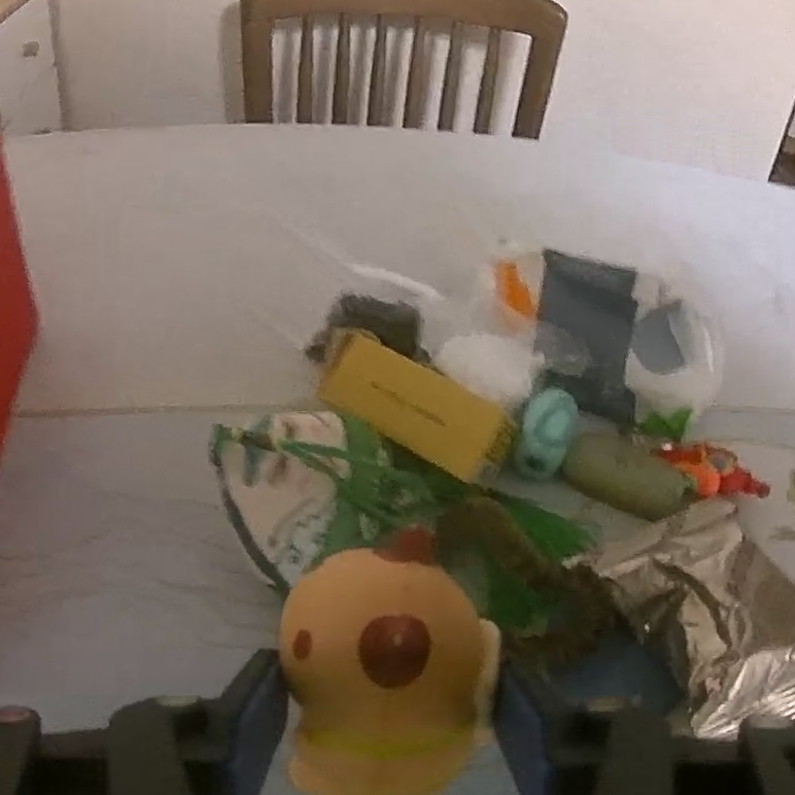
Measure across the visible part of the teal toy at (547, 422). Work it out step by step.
Physical size ≈ 3.8 cm
Endpoints: (524, 476), (563, 388)
Size in pixels = √((563 - 524)² + (476 - 388)²) = 96 px
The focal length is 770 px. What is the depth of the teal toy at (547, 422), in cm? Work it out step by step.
Distance from the camera = focal length · physical size / size in pixels = 770 · 3.8 / 96 = 30.5 cm
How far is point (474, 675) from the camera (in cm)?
13.2
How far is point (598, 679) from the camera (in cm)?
25.0
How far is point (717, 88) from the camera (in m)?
1.052
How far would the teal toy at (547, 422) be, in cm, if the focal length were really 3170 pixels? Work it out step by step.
Distance from the camera = focal length · physical size / size in pixels = 3170 · 3.8 / 96 = 125.5 cm
